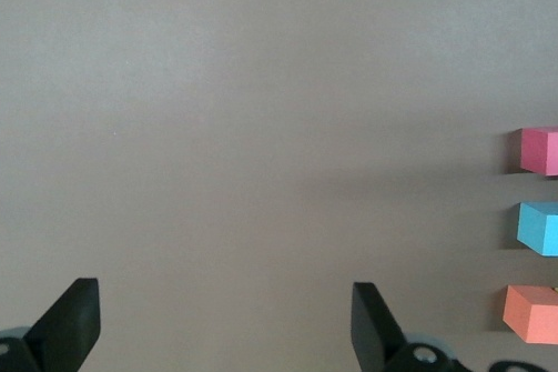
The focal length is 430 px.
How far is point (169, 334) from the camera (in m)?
0.689
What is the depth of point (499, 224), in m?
0.646
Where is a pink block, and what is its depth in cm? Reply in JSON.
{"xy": [551, 149], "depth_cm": 56.8}
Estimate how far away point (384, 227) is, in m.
0.651
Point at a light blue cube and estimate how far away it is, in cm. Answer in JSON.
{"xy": [554, 229], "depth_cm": 58.3}
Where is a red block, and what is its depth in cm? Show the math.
Position in the image: (539, 314)
Opposite edges: (537, 342), (542, 286)
Apparent size = sqrt((542 - 537)^2 + (342 - 286)^2) = 56 px
Physical size: about 8.1 cm
Depth = focal length * physical size / apparent size = 430 * 8.1 / 56 = 62.2 cm
